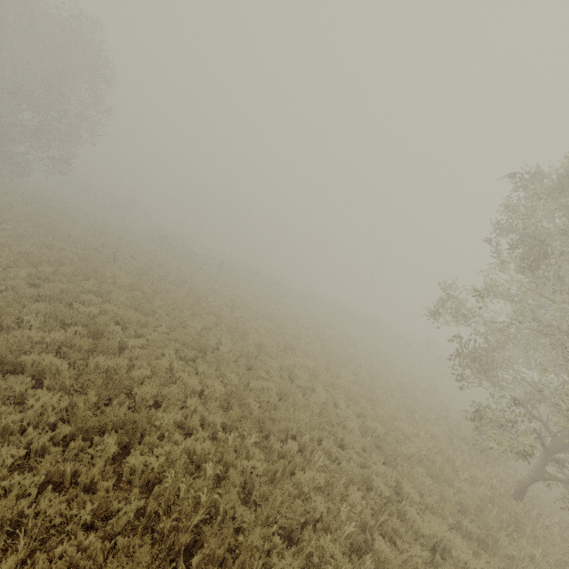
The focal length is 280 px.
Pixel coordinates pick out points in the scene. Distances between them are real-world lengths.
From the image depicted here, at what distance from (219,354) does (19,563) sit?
7831mm

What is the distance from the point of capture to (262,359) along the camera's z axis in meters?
12.1

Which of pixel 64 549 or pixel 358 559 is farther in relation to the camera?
pixel 358 559

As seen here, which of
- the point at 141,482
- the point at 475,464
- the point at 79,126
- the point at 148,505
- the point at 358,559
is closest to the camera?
the point at 148,505

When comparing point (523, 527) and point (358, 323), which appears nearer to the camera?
point (523, 527)

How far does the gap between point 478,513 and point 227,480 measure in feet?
23.5

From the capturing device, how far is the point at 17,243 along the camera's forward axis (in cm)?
1367

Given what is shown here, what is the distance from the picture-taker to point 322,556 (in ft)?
15.9

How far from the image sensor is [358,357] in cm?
1958

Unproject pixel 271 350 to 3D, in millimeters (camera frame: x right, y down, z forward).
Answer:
(-582, 2988, 12836)

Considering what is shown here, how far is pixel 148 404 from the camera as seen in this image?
23.1ft

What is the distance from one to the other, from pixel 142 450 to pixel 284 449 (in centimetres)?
340

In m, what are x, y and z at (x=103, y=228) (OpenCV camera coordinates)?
(-18.41, -5.75, 28.95)

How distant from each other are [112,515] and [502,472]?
41.6 ft

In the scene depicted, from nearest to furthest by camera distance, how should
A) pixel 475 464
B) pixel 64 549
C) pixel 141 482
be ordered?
pixel 64 549
pixel 141 482
pixel 475 464

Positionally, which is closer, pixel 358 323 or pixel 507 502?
pixel 507 502

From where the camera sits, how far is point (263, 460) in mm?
6645

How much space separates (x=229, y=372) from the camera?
988cm

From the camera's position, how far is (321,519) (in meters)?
5.88
